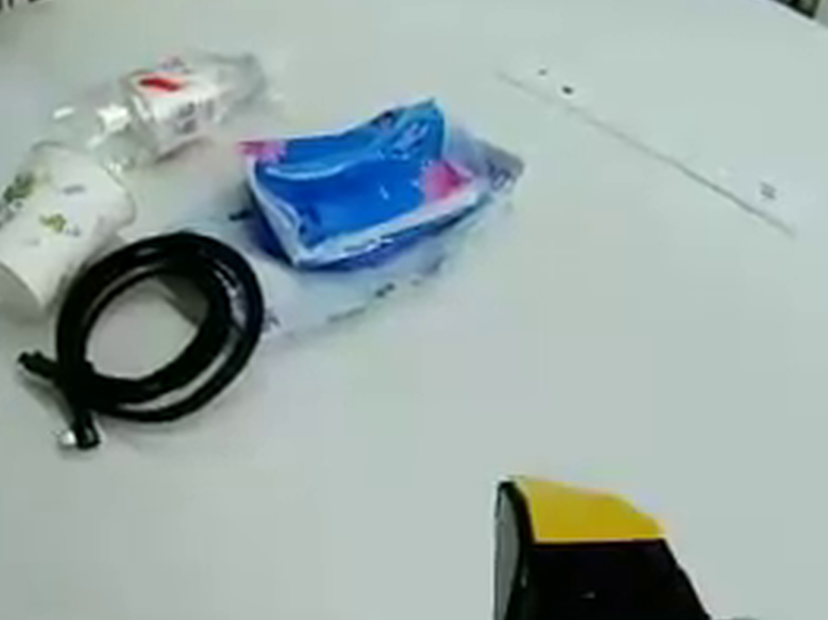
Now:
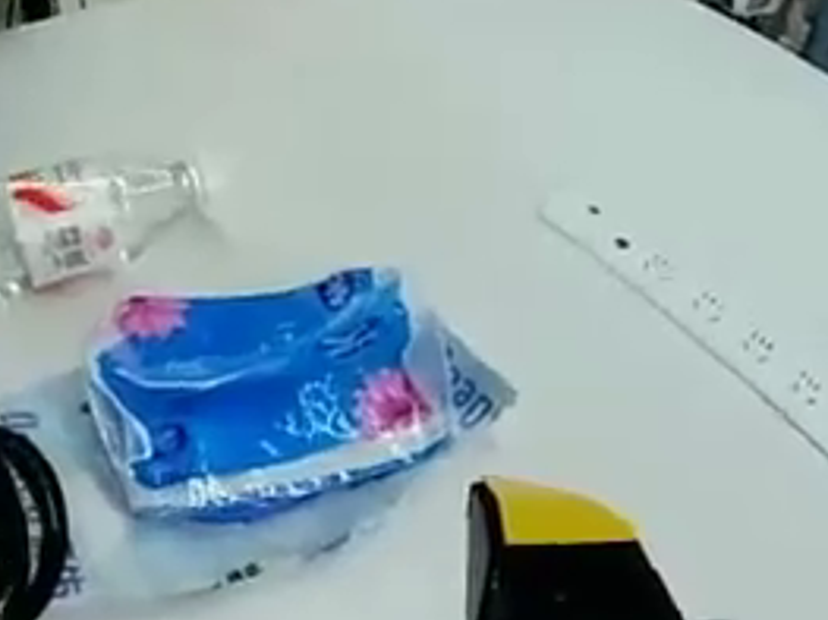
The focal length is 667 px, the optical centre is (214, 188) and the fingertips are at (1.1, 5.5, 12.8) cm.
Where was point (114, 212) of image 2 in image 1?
[216, 89]
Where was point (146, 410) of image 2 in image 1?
[292, 198]
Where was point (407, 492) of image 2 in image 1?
[470, 234]
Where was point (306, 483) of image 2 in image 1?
[403, 232]
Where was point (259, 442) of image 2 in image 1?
[367, 211]
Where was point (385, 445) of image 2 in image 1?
[447, 204]
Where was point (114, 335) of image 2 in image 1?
[248, 159]
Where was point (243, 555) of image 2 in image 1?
[378, 281]
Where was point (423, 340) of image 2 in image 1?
[455, 141]
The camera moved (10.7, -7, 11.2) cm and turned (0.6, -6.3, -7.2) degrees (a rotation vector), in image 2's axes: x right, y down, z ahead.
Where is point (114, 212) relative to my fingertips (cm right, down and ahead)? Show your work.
In image 1: (216, 89)
Lens distortion: small
Without the rotation = (216, 89) rotated by (-0.6, 6.3, 7.2) degrees = (301, 101)
Parallax in x = 301 - 114 = 187 px
Pixels from centre = 301 - 214 = 87 px
Depth = (focal length * move right - pixels from centre * move ahead) / parallax = (667 * 10.7 - 87 * 11.2) / 187 = (7136.9 - 974.4) / 187 = 6162.5 / 187 = 33.0 cm
Right of the camera = (x - centre x) * depth / focal length = (114 - 214) * 33.0 / 667 = -4.9 cm
Down from the camera = (y - centre y) * depth / focal length = (212 - 188) * 33.0 / 667 = 1.2 cm
From the fingertips = (right, down, depth) - fingertips = (-4.9, 1.2, 33.0) - (1.1, 5.5, 12.8) = (-6.0, -4.3, 20.2) cm
Between the fingers? no
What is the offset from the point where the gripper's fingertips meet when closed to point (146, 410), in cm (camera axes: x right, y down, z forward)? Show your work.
In image 1: (292, 198)
Lens distortion: small
Without the rotation = (292, 198) rotated by (-0.6, 6.3, 7.2) degrees = (365, 220)
Parallax in x = 365 - 146 = 219 px
Pixels from centre = 365 - 214 = 151 px
Depth = (focal length * move right - pixels from centre * move ahead) / parallax = (667 * 10.7 - 151 * 11.2) / 219 = (7136.9 - 1691.2) / 219 = 5445.7 / 219 = 24.9 cm
Right of the camera ≈ -2.7 cm
Down from the camera ≈ 8.7 cm
From the fingertips = (right, down, depth) - fingertips = (-2.7, 8.7, 24.9) - (1.1, 5.5, 12.8) = (-3.8, 3.2, 12.1) cm
Between the fingers? no
